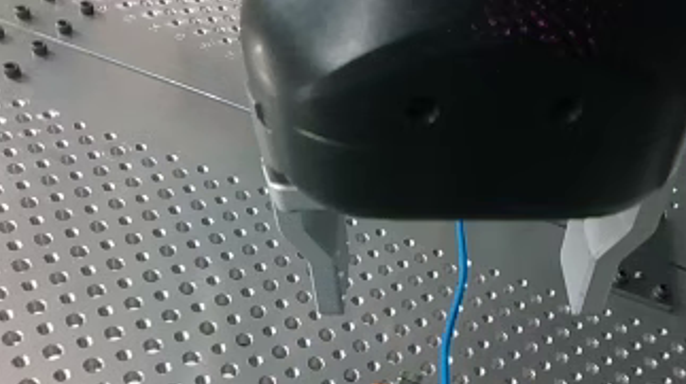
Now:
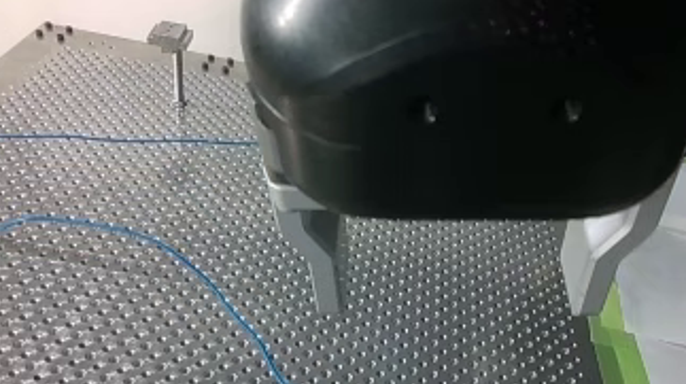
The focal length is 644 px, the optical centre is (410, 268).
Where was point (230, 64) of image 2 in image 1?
out of view
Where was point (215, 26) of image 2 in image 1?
out of view
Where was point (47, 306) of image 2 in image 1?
out of view
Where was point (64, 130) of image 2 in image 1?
out of view
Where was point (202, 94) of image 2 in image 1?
out of view
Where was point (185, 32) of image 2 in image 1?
out of view
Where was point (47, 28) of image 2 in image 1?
out of view
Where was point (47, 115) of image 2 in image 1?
out of view
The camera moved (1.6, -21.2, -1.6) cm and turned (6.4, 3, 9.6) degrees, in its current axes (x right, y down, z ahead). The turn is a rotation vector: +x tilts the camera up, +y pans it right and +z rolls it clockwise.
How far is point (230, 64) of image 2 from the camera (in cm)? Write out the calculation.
Same point in image 1: out of view, so can't triangulate
Depth by eye ≈ 98.5 cm
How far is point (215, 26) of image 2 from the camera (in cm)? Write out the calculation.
Same point in image 1: out of view, so can't triangulate
Depth by eye ≈ 140.9 cm
